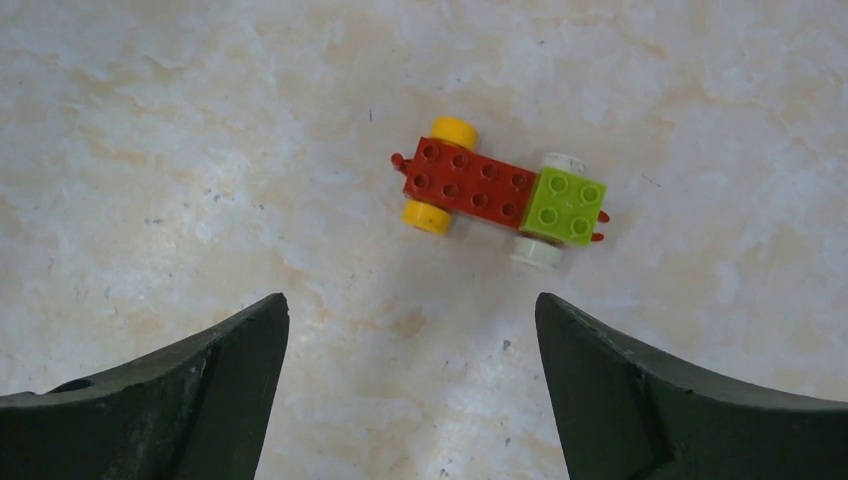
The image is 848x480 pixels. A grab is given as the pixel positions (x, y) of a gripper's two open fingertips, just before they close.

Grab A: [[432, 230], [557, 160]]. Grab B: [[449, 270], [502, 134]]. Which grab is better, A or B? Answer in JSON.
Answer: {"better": "B", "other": "slips"}

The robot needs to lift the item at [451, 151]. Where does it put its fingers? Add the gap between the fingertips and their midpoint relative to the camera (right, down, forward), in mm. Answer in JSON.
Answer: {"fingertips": [[478, 241], [513, 150]], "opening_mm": 54, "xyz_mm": [39, -26, 238]}

